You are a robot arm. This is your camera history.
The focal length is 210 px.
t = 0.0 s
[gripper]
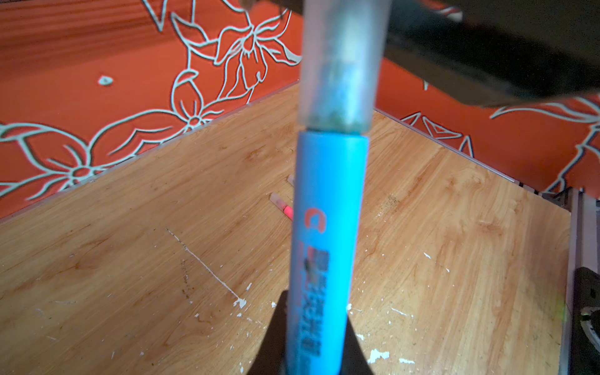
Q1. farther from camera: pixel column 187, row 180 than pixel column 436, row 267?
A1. Yes

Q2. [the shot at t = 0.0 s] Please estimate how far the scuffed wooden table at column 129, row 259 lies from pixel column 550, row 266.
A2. 672 millimeters

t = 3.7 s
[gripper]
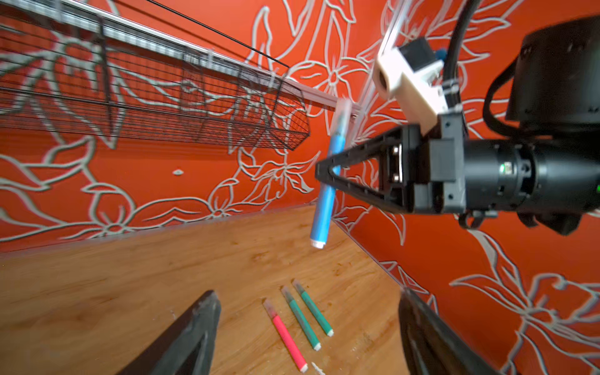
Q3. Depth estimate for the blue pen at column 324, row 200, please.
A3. 195 millimeters

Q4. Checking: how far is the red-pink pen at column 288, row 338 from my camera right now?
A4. 398 millimeters

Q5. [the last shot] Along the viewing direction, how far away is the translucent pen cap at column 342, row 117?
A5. 203 millimeters

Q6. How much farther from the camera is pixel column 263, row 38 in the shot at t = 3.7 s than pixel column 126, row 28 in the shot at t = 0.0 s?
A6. 121 millimeters

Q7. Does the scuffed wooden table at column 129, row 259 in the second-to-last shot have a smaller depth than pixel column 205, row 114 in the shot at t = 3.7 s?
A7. Yes

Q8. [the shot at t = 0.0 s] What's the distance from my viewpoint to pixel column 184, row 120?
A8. 508 millimeters

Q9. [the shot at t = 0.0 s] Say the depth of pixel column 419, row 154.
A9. 502 millimeters

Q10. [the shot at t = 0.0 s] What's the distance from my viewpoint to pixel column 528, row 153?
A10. 494 millimeters

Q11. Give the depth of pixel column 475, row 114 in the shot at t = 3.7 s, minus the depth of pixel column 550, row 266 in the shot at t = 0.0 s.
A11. 219 millimeters

